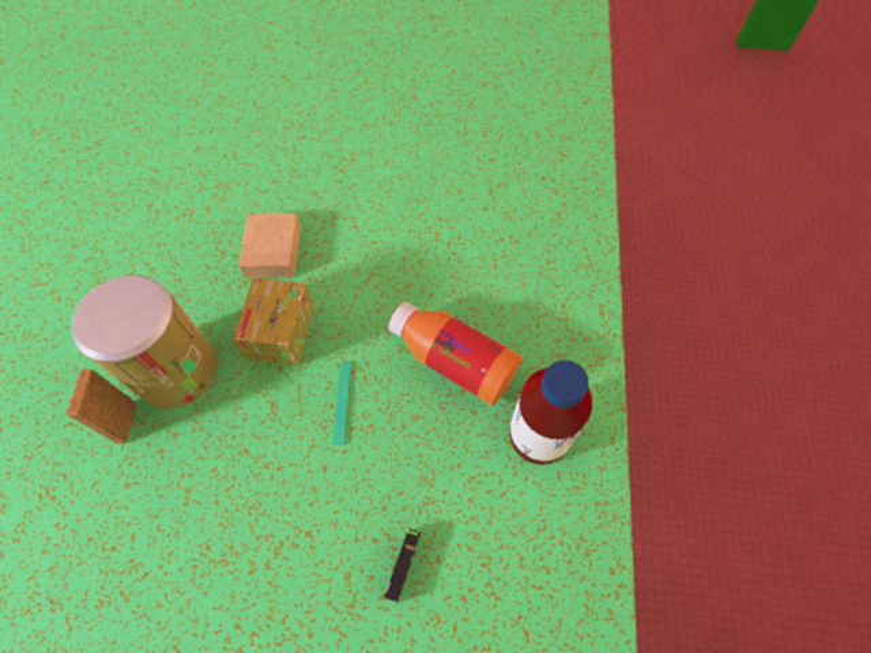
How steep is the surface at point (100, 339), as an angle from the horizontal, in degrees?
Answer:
0°.
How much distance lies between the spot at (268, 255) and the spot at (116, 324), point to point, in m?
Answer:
0.17 m.
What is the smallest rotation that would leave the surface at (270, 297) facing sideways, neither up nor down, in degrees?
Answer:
90°.
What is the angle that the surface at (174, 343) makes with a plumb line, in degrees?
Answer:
0°.
